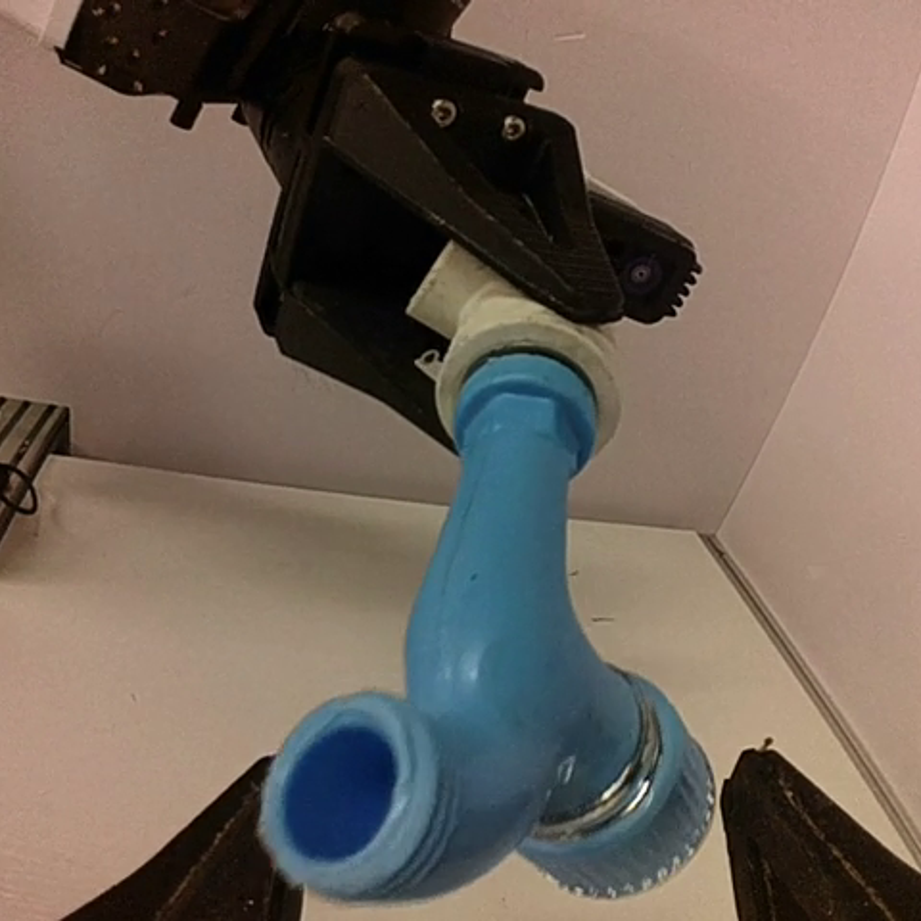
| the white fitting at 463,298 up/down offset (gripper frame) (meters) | up: 0.057 |
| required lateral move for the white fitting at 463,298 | left |
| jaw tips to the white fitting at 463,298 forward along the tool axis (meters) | 0.080 |
